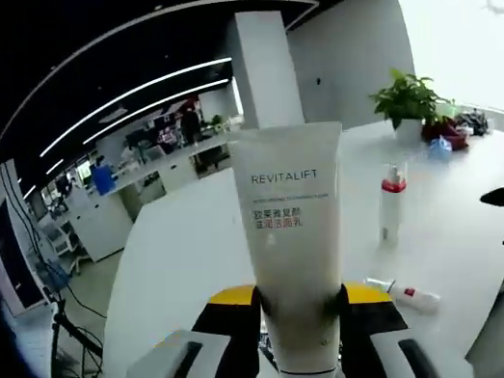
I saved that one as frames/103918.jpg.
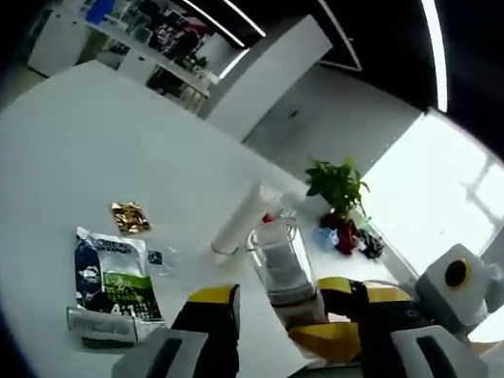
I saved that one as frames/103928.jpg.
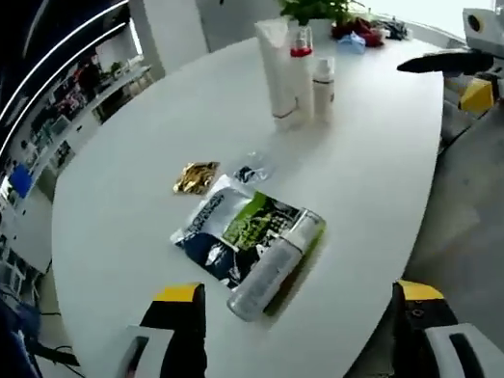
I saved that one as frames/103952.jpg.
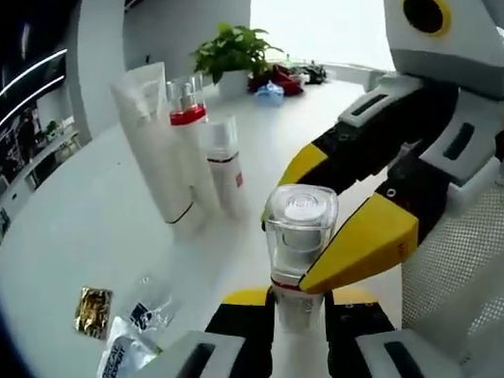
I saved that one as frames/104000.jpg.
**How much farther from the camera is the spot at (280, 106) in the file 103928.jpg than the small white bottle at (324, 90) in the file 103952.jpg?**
127 inches.

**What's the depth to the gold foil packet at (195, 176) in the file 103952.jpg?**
12 inches.

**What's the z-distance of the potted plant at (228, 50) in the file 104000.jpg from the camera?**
29 inches.

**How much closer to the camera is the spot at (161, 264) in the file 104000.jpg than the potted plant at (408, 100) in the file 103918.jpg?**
17 inches.

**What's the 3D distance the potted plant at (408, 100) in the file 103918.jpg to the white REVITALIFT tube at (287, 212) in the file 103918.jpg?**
37 inches.

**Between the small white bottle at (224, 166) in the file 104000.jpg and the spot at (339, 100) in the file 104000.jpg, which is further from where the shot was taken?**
The spot at (339, 100) in the file 104000.jpg.

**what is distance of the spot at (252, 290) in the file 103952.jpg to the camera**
6 inches.

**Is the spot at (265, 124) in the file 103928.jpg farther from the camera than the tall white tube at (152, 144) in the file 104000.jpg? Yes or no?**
Yes.

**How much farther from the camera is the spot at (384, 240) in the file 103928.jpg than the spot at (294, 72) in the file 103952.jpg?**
60 inches.

